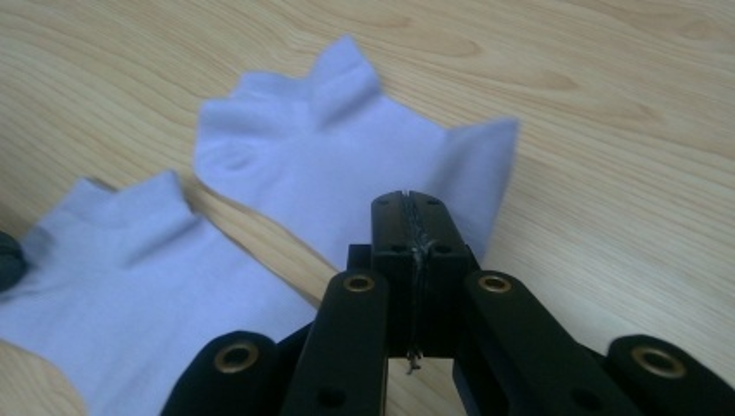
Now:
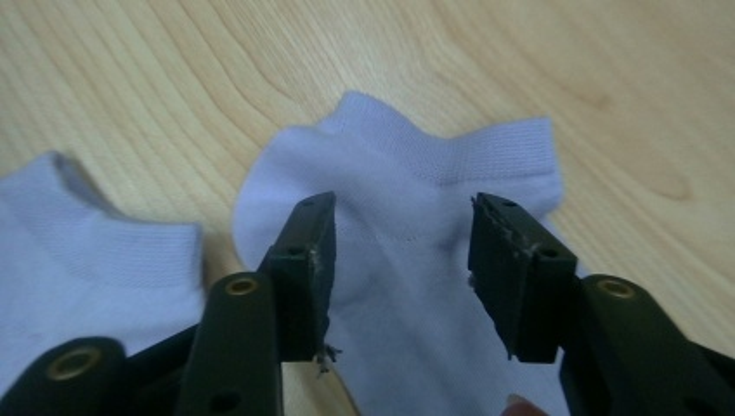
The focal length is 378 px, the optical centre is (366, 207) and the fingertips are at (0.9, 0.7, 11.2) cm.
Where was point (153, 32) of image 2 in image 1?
[122, 98]
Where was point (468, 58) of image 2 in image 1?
[314, 34]
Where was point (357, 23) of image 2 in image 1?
[239, 44]
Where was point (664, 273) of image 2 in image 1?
[476, 96]
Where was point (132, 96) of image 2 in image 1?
[121, 135]
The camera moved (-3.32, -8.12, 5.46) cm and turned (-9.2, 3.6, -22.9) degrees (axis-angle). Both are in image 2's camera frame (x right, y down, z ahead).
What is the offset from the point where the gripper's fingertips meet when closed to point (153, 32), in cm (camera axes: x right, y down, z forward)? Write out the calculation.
In image 1: (122, 98)
Lens distortion: small
Corrected for the turn = (122, 98) rotated by (9.2, -3.6, 22.9) degrees = (148, -82)
Parallax in y = -82 - 32 = -114 px
Pixels from centre = -82 - 207 = -289 px
Depth = (focal length * move down - pixels from centre * move ahead) / parallax = (378 * (-8.12) - (-289) * 5.46) / (-114) = (-3069.36 - (-1577.94)) / (-114) = -1491.42 / (-114) = 13.1 cm
Right of the camera ~ -7.5 cm
Down from the camera ~ -6.2 cm
From the fingertips = (right, down, depth) - fingertips = (-7.5, -6.2, 13.1) - (0.9, 0.7, 11.2) = (-8.4, -6.9, 1.9) cm
Is that point where the fingertips would close? no
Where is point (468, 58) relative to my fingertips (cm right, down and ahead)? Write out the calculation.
In image 1: (314, 34)
Lens distortion: small
Corrected for the turn = (314, 34) rotated by (9.2, -3.6, 22.9) degrees = (376, -58)
Parallax in y = -58 - 58 = -116 px
Pixels from centre = -58 - 207 = -265 px
Depth = (focal length * move down - pixels from centre * move ahead) / parallax = (378 * (-8.12) - (-265) * 5.46) / (-116) = (-3069.36 - (-1446.9)) / (-116) = -1622.46 / (-116) = 14.0 cm
Right of the camera = (x - centre x) * depth / focal length = (468 - 366) * 14.0 / 378 = 3.8 cm
Down from the camera = (y - centre y) * depth / focal length = (58 - 207) * 14.0 / 378 = -5.5 cm
From the fingertips = (right, down, depth) - fingertips = (3.8, -5.5, 14.0) - (0.9, 0.7, 11.2) = (2.9, -6.2, 2.8) cm
Is that point where the fingertips would close? no
